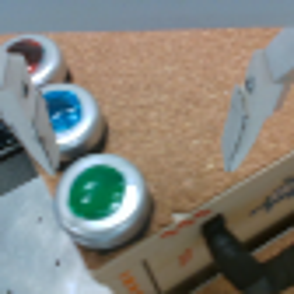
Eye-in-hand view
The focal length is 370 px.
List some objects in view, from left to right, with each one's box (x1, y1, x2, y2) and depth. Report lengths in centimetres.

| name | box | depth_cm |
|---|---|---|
| blue push button | [46, 91, 84, 133] | 29.2 |
| green push button | [70, 164, 126, 220] | 25.3 |
| black plastic part | [164, 214, 294, 294] | 50.7 |
| black plastic part | [203, 217, 276, 294] | 32.2 |

